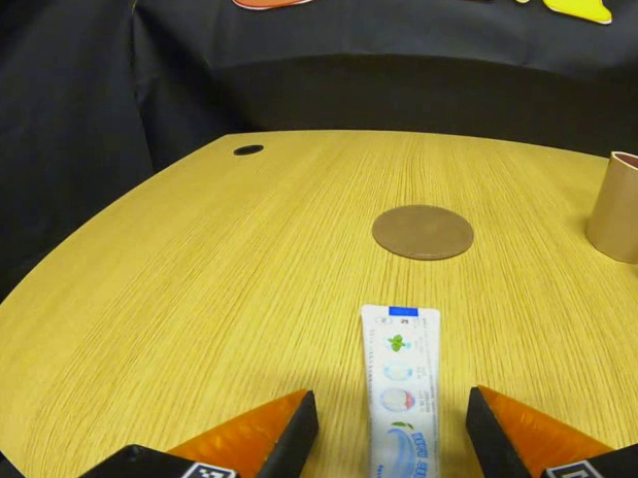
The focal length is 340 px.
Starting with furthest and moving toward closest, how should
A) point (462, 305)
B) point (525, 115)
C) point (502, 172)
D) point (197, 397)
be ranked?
point (525, 115)
point (502, 172)
point (462, 305)
point (197, 397)

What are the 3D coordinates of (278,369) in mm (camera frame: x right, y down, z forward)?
(-26, 83, 172)

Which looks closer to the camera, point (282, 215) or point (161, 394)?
point (161, 394)

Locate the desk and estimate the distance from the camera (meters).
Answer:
(174, 299), 0.233 meters

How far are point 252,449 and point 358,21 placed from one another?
679mm

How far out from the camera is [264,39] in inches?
20.83

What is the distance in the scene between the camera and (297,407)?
0.12 m

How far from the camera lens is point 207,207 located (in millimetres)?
367

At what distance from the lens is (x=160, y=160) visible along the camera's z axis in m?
0.67

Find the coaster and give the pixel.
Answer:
(423, 233)

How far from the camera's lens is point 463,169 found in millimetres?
406

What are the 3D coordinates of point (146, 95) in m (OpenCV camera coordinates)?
(-0.399, -0.352, 0.575)

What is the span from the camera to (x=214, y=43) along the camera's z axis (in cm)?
53.5

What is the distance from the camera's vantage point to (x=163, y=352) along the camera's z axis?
7.39 inches

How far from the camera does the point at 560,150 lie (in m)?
0.49

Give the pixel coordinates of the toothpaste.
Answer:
(400, 421)

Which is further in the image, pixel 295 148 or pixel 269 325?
pixel 295 148

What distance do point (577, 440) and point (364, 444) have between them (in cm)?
9.8

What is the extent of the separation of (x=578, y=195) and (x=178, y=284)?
1.533ft

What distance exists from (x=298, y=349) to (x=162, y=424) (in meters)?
0.10

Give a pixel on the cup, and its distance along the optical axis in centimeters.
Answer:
(632, 208), 17.8 centimeters
